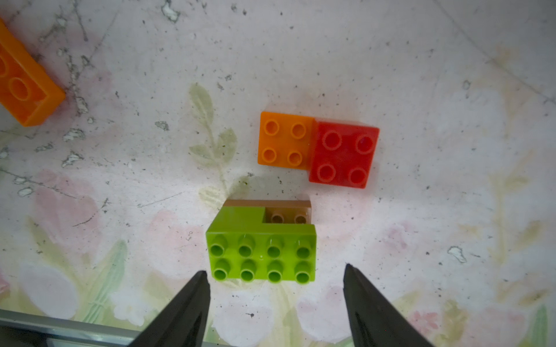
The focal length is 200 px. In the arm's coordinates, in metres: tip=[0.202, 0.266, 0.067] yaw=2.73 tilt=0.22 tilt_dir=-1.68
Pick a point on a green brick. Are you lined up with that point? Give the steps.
Green brick: pixel (255, 249)
Where the gripper would land: (278, 259)
Offset right in the image ≈ -0.013 m
Offset up in the image ≈ 0.004 m
Image right, in the arm's axes = (cos(yaw), sin(yaw)) = (cos(2.73), sin(2.73)) = (-0.916, 0.400)
Image up, in the arm's axes = (-sin(yaw), cos(yaw)) = (-0.400, -0.916)
Move = offset right · image right + offset up · image up = -0.013 · (-0.916, 0.400) + 0.004 · (-0.400, -0.916) = (0.010, -0.009) m
Target = tip + move = (0.202, 0.266) + (0.010, -0.009) = (0.212, 0.257) m
Distance to move = √(0.010² + (-0.009)²) = 0.013 m
Lined up (within 0.02 m)? 0.013 < 0.02, so yes
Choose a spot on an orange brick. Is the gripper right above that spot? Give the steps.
Orange brick: pixel (284, 133)
Where the gripper would land: (278, 259)
Offset right in the image ≈ 0.002 m
Offset up in the image ≈ 0.063 m
Image right, in the arm's axes = (cos(yaw), sin(yaw)) = (cos(2.73), sin(2.73)) = (-0.916, 0.400)
Image up, in the arm's axes = (-sin(yaw), cos(yaw)) = (-0.400, -0.916)
Move = offset right · image right + offset up · image up = 0.002 · (-0.916, 0.400) + 0.063 · (-0.400, -0.916) = (-0.027, -0.057) m
Target = tip + move = (0.202, 0.266) + (-0.027, -0.057) = (0.175, 0.209) m
Distance to move = √((-0.027)² + (-0.057)²) = 0.063 m
Lined up (within 0.02 m)? 0.063 ≥ 0.02, so no
